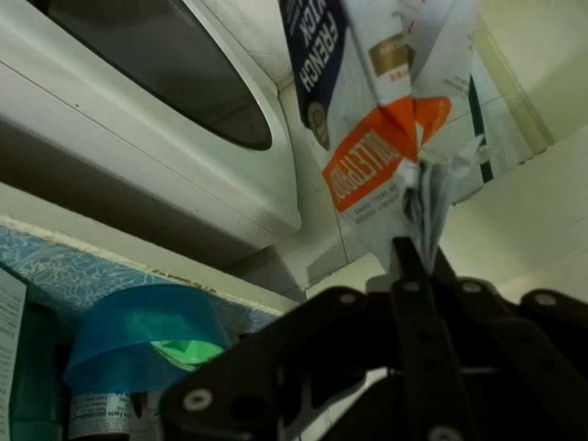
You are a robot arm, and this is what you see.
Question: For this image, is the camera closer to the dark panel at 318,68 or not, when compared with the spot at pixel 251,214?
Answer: yes

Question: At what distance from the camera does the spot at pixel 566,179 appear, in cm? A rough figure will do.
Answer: I'd say 30 cm.

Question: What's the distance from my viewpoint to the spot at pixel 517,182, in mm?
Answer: Approximately 317 mm.

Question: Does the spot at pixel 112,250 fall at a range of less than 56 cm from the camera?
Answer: yes

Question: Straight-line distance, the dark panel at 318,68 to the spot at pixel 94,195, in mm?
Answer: Close to 293 mm.

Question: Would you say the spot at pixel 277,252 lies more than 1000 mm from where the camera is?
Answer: no

